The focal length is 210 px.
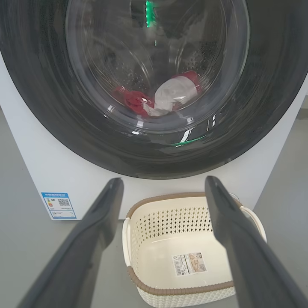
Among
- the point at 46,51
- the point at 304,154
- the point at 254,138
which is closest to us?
the point at 46,51

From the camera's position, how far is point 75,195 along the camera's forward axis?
49.8 cm

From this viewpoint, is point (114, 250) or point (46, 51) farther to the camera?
point (114, 250)

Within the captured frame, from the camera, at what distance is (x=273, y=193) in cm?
71.1

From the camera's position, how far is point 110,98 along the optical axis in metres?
0.416

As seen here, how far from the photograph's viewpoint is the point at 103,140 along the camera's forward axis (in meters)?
0.420

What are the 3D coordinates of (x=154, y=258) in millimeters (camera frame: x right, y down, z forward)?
(3, 260, 502)

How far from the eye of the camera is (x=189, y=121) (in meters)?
0.444

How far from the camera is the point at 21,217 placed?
1.884 feet

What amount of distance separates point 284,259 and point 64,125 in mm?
613

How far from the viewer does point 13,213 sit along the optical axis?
58.2 cm

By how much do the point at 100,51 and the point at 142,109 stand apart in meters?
0.133

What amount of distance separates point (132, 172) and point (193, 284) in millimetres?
295

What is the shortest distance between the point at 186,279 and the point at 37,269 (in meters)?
0.342

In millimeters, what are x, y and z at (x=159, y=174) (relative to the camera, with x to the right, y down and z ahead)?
(13, 46, 453)

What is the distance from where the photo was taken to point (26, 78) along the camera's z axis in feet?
1.069
